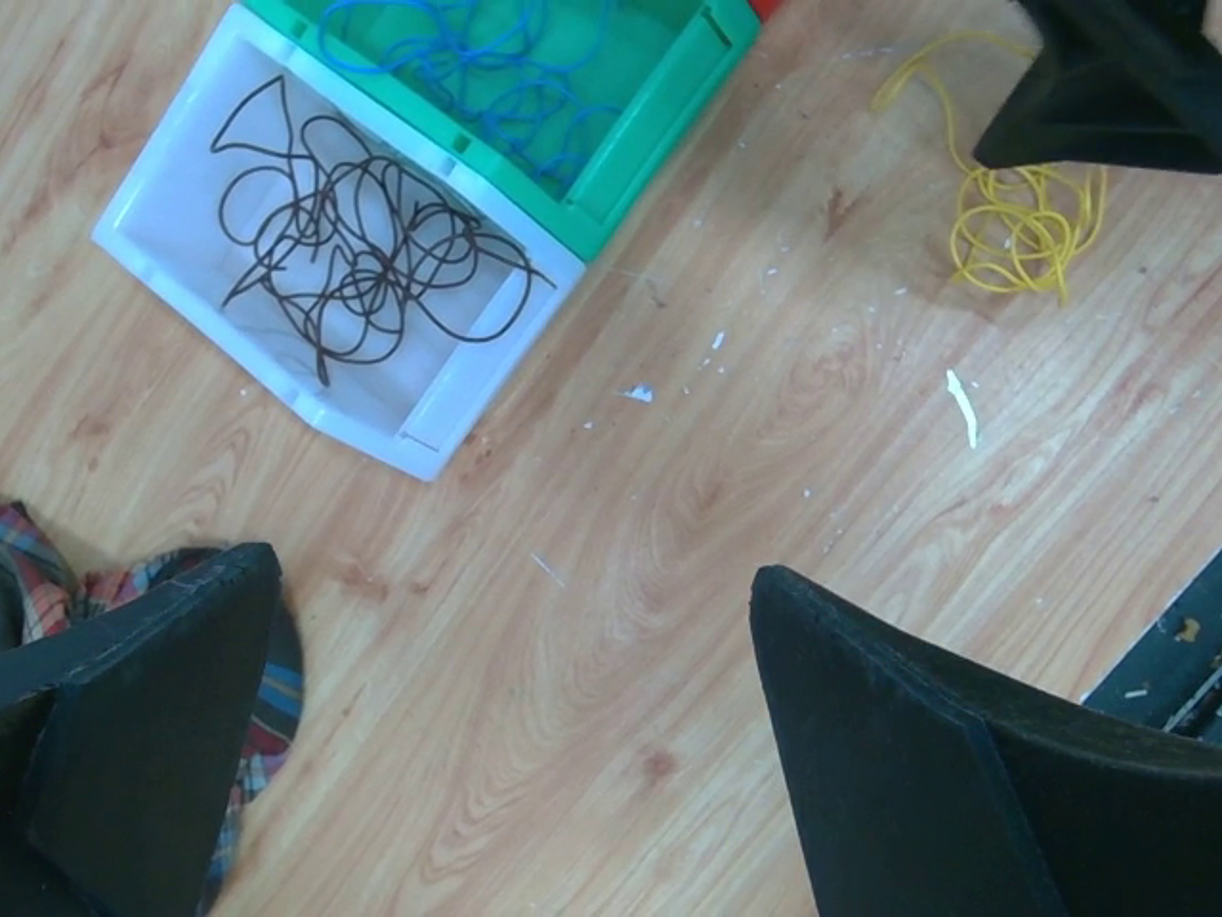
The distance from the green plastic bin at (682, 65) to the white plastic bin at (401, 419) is 7.7 inches.
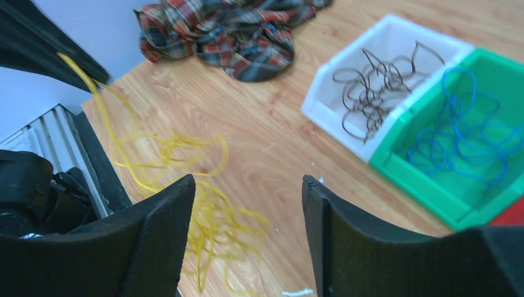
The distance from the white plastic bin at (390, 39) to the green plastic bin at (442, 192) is 9.2 inches.
